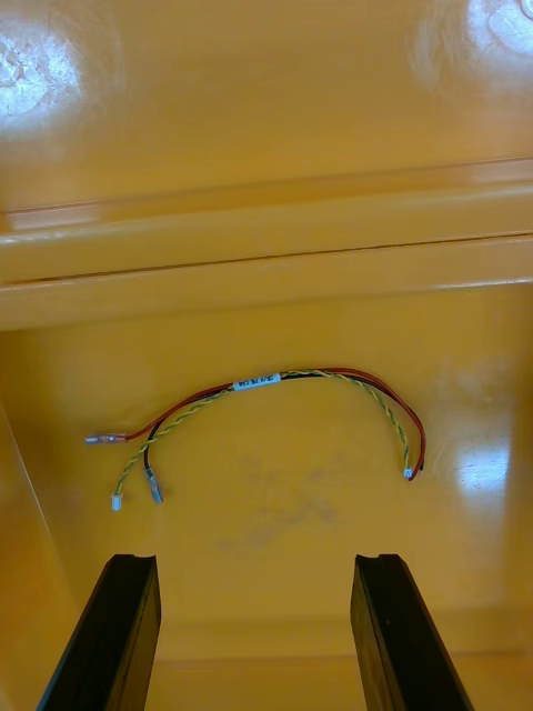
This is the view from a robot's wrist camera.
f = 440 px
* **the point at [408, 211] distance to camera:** 12.7 cm
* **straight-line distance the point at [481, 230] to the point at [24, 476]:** 25.2 cm
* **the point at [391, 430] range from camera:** 22.8 cm
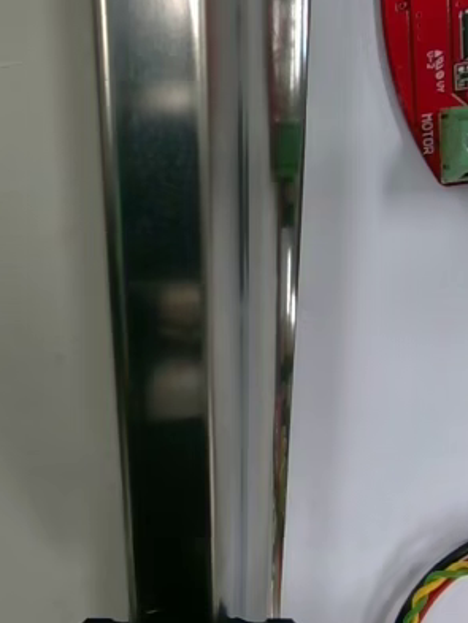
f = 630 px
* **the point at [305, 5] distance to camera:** 9.1 cm
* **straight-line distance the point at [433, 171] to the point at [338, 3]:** 2.9 cm
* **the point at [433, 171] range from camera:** 9.9 cm
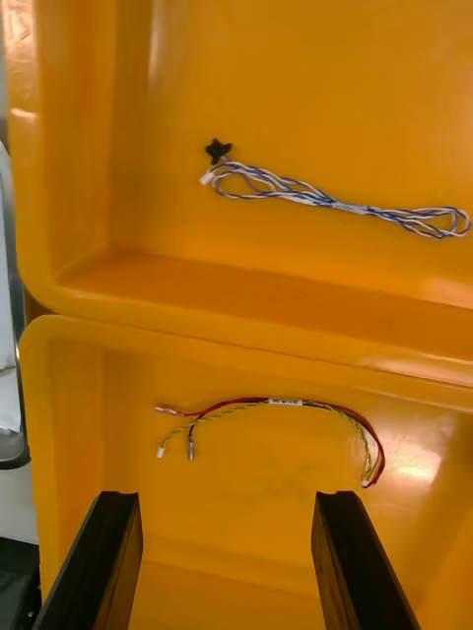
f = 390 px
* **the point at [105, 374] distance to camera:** 28.8 cm
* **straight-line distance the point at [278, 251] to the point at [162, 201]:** 7.7 cm
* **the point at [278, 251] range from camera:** 23.9 cm
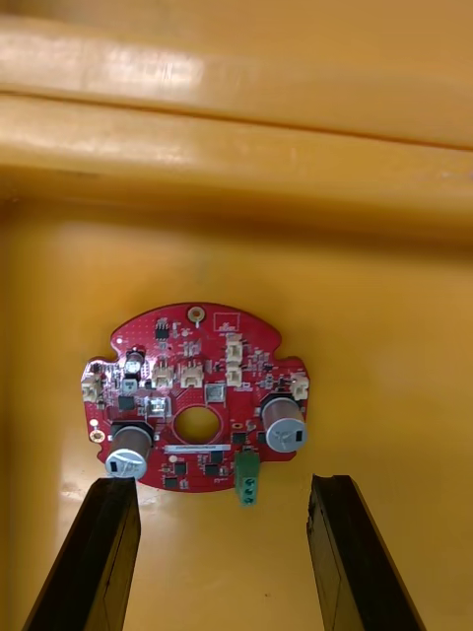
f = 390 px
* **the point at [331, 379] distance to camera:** 16.8 cm
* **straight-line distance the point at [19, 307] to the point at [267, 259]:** 10.3 cm
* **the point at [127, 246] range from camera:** 15.3 cm
